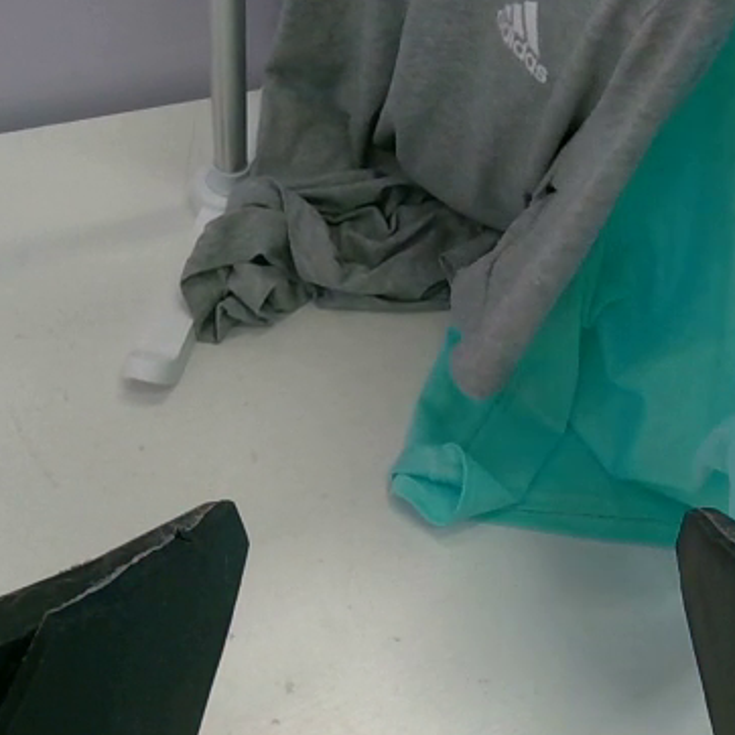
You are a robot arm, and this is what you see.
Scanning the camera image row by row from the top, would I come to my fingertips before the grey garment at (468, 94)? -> No
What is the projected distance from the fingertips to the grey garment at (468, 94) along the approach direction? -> About 38.5 centimeters
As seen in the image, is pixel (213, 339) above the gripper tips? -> Yes
